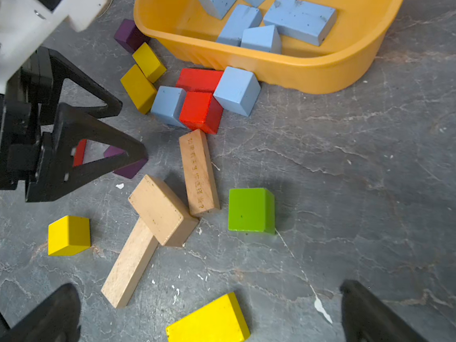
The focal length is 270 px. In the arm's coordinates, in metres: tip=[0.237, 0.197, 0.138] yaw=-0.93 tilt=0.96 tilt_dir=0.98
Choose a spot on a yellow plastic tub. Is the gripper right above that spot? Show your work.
Yellow plastic tub: at (311, 78)
Where the gripper would land: (283, 281)
Error right in the picture ≈ 0.044 m
Error up in the picture ≈ 0.131 m
Picture right, in the arm's axes = (cos(yaw), sin(yaw)) = (cos(-0.93), sin(-0.93)) = (0.598, -0.802)
Picture up, in the arm's axes = (-sin(yaw), cos(yaw)) = (0.802, 0.598)
Move = error right × picture right + error up × picture up = 0.044 × (0.598, -0.802) + 0.131 × (0.802, 0.598) = (0.131, 0.043) m
Goal = tip + move = (0.237, 0.197) + (0.131, 0.043) = (0.368, 0.240) m
Distance to move = √(0.131² + 0.043²) = 0.138 m
Lined up (within 0.02 m)? 0.138 ≥ 0.02, so no
